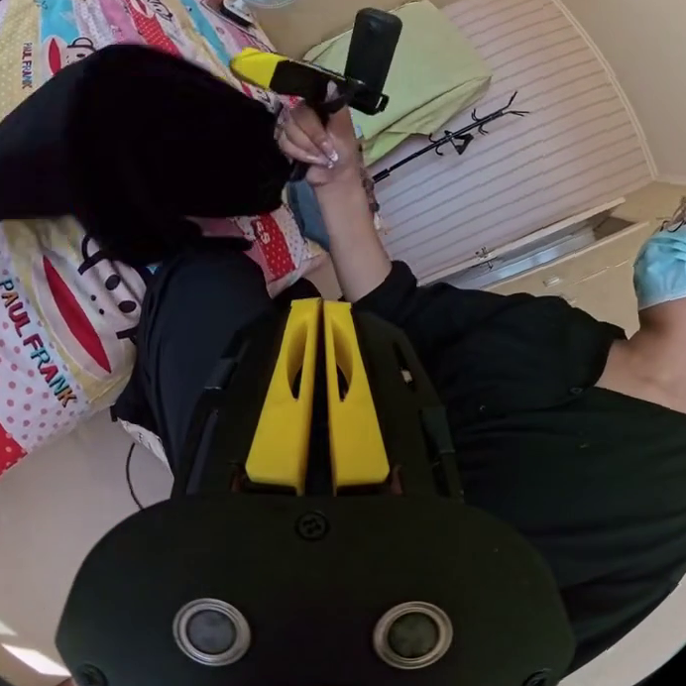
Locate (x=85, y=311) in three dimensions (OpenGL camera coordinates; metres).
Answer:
(-0.301, 0.027, -0.242)

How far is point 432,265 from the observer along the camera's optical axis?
2411 millimetres

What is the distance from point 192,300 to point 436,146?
86.98 inches

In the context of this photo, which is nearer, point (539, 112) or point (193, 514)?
point (193, 514)

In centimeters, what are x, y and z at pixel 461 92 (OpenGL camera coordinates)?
(88.5, 172.1, -136.8)

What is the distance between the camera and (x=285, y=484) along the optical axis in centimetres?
6.4

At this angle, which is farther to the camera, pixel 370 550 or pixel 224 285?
pixel 224 285

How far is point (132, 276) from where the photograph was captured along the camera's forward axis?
0.975ft

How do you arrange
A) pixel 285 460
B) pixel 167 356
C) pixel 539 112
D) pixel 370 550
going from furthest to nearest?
pixel 539 112 → pixel 167 356 → pixel 285 460 → pixel 370 550

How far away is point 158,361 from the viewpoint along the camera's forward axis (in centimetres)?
26.3

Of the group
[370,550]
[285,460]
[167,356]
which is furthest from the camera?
[167,356]

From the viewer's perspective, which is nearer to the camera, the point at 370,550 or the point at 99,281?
the point at 370,550

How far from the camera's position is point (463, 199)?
199.1 centimetres

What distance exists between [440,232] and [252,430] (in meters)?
2.508

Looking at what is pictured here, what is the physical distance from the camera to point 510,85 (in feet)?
4.322

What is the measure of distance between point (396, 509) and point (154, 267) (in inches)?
15.95

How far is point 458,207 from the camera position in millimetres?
2043

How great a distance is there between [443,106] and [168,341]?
7.472 ft

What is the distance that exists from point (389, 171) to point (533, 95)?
139.8 centimetres

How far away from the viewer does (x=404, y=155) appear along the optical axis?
189.2cm

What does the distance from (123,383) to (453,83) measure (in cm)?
237.9

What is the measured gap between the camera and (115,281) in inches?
10.89

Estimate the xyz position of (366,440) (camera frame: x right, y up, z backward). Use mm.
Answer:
(6, -26, -73)
